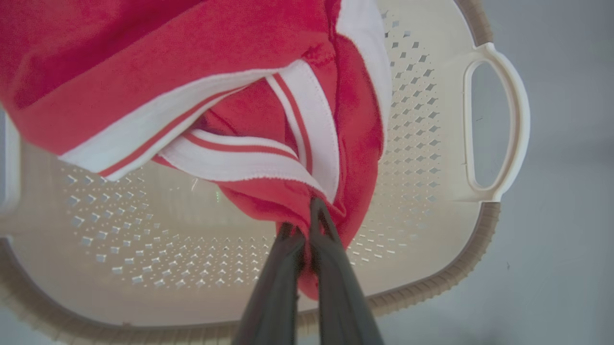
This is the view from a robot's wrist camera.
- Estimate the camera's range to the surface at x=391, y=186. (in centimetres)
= 20.9
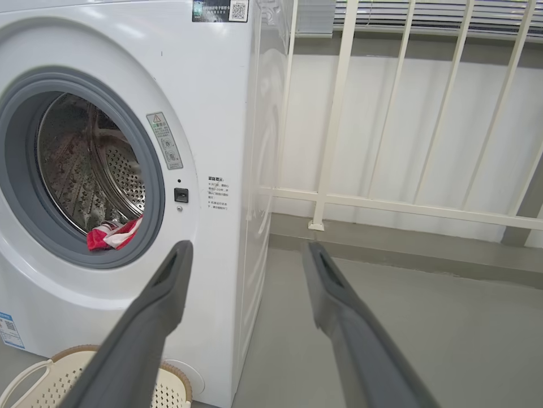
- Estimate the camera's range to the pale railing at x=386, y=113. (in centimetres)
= 124.5
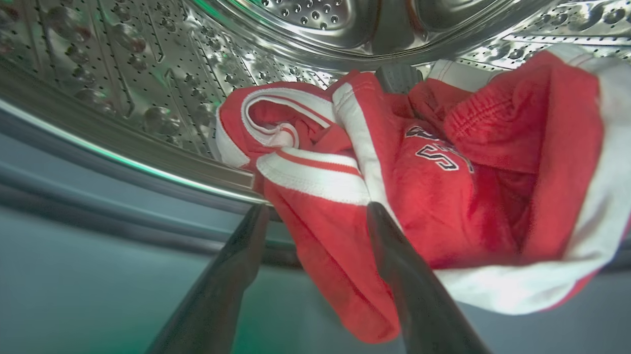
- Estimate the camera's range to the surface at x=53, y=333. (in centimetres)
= 7.9
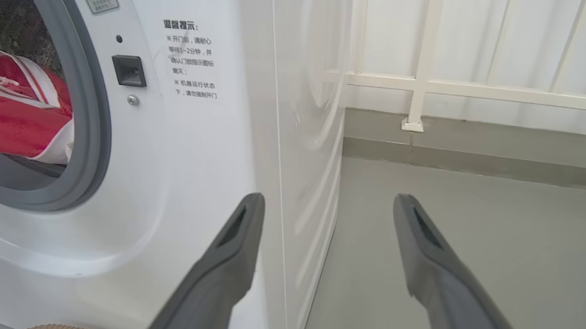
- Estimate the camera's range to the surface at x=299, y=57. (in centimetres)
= 31.2
